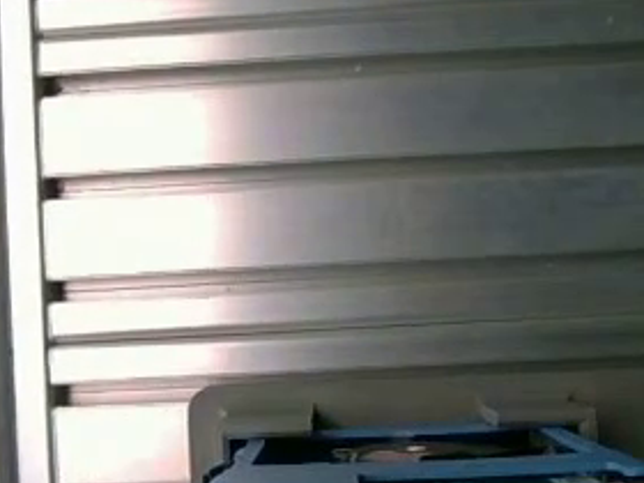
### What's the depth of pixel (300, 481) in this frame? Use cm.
20.3cm

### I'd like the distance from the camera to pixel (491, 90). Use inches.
13.8in

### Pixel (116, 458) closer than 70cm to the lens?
yes

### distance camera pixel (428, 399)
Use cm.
33.7cm

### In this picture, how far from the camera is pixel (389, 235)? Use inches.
13.6in

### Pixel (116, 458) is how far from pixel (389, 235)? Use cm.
13.4cm

